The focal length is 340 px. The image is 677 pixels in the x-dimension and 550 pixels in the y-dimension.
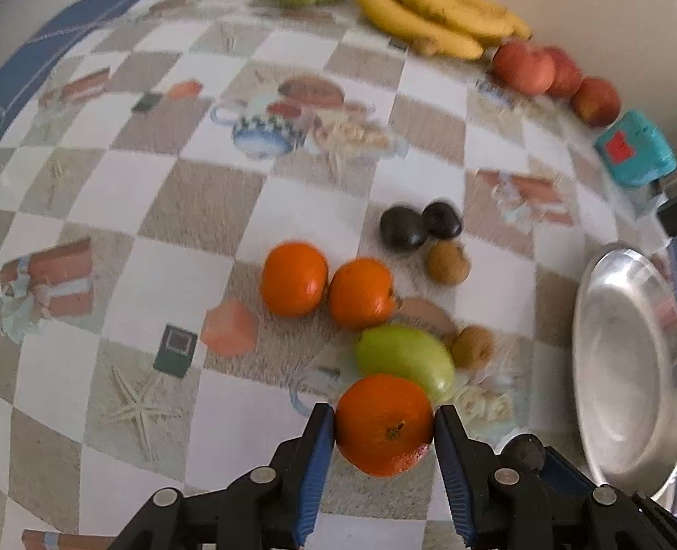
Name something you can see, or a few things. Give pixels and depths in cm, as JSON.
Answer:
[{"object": "green mango", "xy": [405, 358], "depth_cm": 14.1}]

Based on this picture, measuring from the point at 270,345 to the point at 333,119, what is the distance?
0.168 m

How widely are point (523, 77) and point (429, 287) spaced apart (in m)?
0.287

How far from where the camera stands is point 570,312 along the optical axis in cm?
21.3

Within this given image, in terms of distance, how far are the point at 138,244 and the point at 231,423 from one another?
4.53 inches

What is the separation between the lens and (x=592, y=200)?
0.272 meters

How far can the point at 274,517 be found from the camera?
0.060 meters

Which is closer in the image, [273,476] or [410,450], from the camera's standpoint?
[273,476]

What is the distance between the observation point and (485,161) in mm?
247

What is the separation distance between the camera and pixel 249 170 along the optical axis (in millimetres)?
203

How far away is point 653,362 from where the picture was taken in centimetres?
21.9

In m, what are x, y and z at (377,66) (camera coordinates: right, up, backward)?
(0.029, 0.195, -0.266)

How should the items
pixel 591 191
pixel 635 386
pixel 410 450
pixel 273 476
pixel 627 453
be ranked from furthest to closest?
pixel 591 191, pixel 635 386, pixel 627 453, pixel 410 450, pixel 273 476

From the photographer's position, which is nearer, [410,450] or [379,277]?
[410,450]

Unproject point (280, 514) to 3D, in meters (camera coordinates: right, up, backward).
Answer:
(-0.015, -0.053, -0.061)

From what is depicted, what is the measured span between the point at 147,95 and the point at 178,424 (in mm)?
247

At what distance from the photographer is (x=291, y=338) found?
170 millimetres

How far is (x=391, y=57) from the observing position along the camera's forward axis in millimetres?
275
